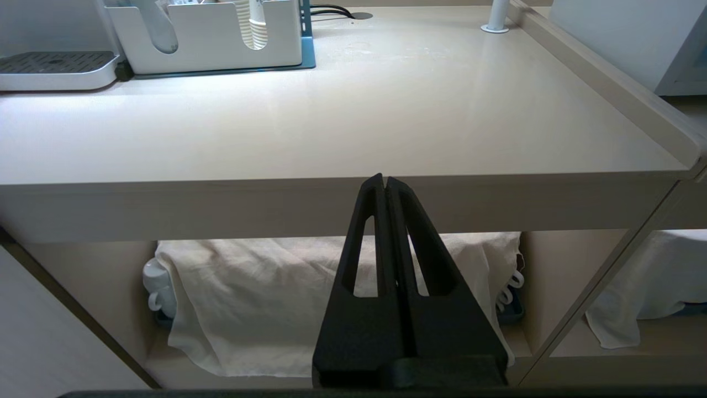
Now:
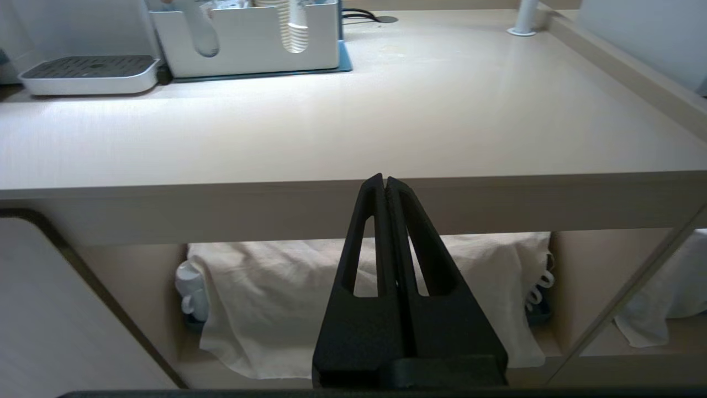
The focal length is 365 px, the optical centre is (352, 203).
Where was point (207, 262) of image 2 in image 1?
[174, 259]
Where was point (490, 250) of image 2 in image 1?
[457, 249]
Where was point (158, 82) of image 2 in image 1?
[117, 78]
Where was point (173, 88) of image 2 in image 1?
[133, 84]
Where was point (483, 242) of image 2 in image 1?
[450, 242]
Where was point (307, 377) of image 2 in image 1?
[274, 375]
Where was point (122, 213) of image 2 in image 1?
[64, 210]
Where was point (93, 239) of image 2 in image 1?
[39, 236]
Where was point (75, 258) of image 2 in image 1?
[25, 255]
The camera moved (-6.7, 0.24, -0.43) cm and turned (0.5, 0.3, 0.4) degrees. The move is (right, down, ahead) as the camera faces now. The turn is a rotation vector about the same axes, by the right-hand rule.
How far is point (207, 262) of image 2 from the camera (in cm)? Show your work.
Same point in image 1: (174, 259)
Lens distortion: small
With the camera's turn undone = (174, 259) rotated by (-0.5, -0.3, -0.4) degrees = (172, 264)
Disparity in x = 172 − 207 = -35 px
Pixels from centre = 172 − 352 = -180 px
Depth = (focal length × move right − pixels from centre × move ahead) / disparity = (365 × (-6.7) − (-180) × (-0.43)) / (-35) = (-2445.5 − 77.4) / (-35) = -2522.9 / (-35) = 72.1 cm
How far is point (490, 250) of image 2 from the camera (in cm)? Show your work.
Same point in image 1: (457, 249)
Lens distortion: small
With the camera's turn undone = (457, 249) rotated by (-0.5, -0.3, -0.4) degrees = (455, 251)
Disparity in x = 455 − 490 = -35 px
Pixels from centre = 455 − 352 = 103 px
Depth = (focal length × move right − pixels from centre × move ahead) / disparity = (365 × (-6.7) − 103 × (-0.43)) / (-35) = (-2445.5 − (-44.29)) / (-35) = -2401.21 / (-35) = 68.6 cm
